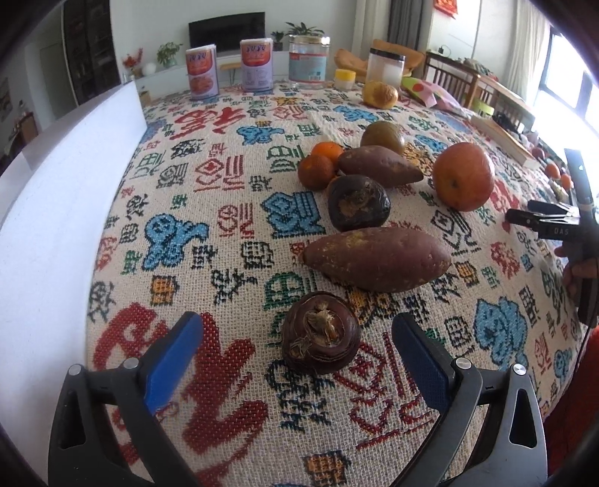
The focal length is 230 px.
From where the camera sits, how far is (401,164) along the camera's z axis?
18.3 cm

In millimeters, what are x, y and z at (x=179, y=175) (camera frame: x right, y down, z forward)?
(-124, -77, 214)

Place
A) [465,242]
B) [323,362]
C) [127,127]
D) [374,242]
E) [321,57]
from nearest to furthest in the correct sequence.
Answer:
[323,362], [374,242], [465,242], [127,127], [321,57]

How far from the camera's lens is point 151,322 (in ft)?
0.40

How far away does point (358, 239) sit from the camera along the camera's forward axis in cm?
12.8

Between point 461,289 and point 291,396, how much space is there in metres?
0.14

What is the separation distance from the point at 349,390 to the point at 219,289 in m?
0.10

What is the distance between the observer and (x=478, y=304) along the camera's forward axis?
133 mm

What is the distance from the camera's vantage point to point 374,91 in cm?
33.1

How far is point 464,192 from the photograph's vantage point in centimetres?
16.3

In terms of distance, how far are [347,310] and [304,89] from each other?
469mm

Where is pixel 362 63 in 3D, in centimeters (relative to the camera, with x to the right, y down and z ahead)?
(60.5, -170.0, 156.4)

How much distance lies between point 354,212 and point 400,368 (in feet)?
0.33

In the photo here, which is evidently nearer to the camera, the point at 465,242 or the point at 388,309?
the point at 388,309

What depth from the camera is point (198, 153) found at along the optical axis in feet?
0.79

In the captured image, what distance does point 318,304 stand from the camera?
0.11 metres

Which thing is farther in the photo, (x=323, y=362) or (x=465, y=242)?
(x=465, y=242)

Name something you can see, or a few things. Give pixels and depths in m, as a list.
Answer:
- sweet potato (378, 259): 0.120 m
- dark bulb (321, 338): 0.104 m
